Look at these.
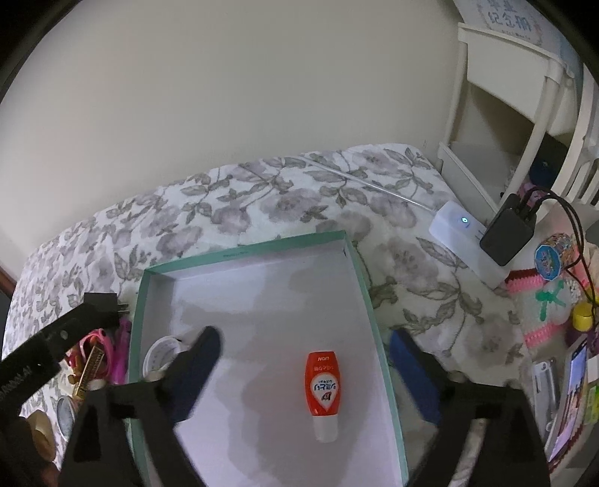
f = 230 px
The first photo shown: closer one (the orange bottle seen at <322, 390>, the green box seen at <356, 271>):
The orange bottle.
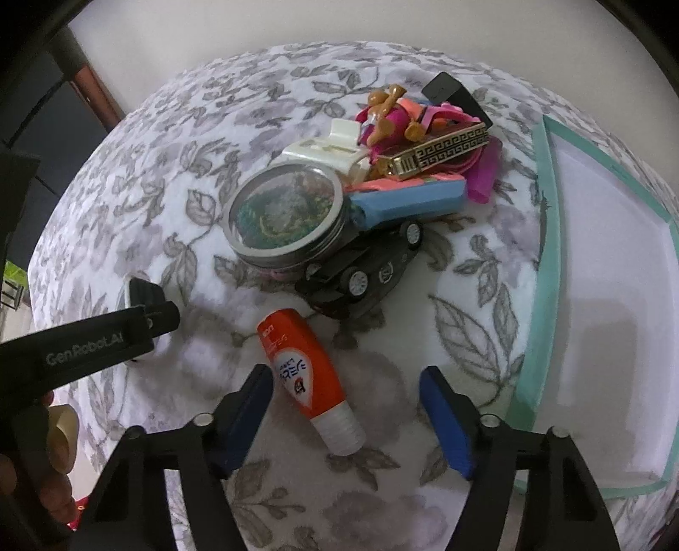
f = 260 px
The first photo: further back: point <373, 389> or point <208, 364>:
Point <373, 389>.
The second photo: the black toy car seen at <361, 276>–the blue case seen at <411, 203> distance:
5.1 cm.
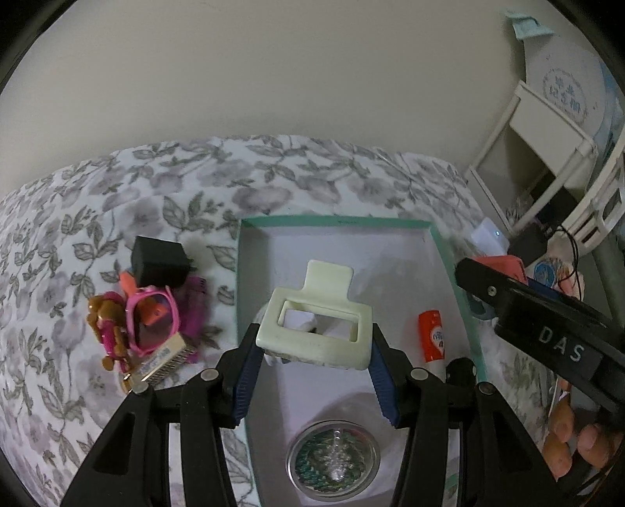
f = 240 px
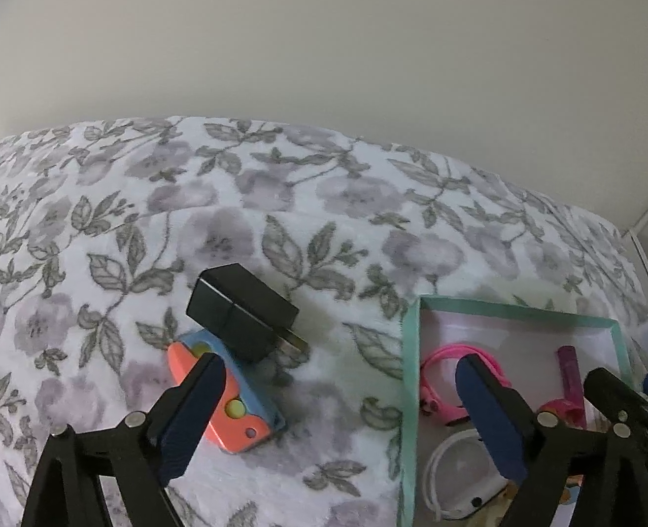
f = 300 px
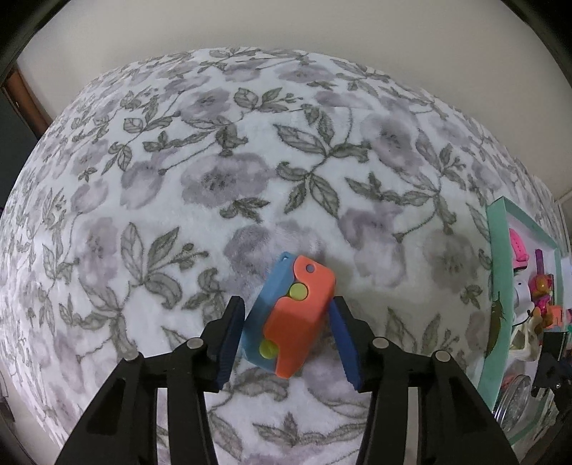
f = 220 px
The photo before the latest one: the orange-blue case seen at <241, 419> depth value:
13.4 cm.
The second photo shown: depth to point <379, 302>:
14.0 cm.
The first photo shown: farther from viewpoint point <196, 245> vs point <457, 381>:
Point <196, 245>.
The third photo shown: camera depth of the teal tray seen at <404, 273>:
26.1 cm.
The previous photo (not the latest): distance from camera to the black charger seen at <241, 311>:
14.6 cm.
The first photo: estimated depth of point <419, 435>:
14.0 cm.
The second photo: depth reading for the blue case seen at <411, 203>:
12.3 cm.
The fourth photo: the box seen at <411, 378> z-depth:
15.4 cm.
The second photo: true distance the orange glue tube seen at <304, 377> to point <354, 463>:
5.4 cm.
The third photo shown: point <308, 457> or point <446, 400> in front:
Point <446, 400>.
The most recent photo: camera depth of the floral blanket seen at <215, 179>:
16.8 cm.
